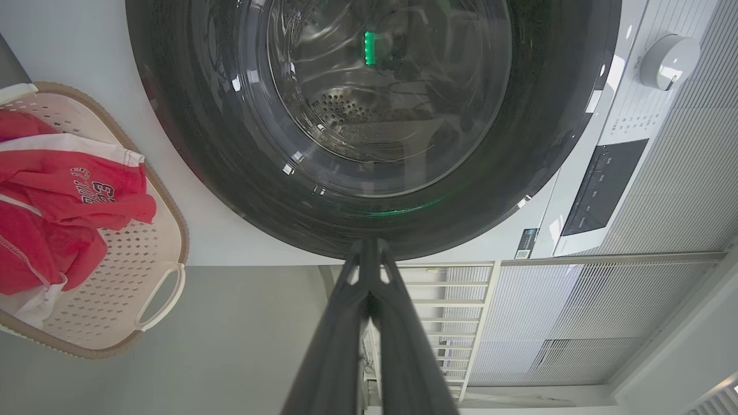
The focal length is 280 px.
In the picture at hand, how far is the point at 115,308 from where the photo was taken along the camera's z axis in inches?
14.30

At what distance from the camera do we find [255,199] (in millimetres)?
364

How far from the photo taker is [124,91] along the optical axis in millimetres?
333

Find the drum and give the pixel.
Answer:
(346, 109)

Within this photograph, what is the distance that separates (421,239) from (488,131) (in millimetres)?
159

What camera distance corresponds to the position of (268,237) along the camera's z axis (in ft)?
1.490

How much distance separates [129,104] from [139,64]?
0.082 metres

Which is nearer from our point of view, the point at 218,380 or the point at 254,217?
the point at 254,217

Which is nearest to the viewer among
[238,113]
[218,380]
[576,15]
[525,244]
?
[576,15]

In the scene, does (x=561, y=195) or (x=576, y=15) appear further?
(x=561, y=195)

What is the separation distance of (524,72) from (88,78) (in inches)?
19.74

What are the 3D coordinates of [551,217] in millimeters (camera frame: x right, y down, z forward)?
(263, 26, 398)

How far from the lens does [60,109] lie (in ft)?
0.981

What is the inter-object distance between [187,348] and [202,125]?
0.539m

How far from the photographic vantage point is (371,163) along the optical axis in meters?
0.383

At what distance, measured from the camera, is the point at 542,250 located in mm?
435

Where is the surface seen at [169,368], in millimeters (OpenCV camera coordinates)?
(-397, 340, 552)

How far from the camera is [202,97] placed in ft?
0.994
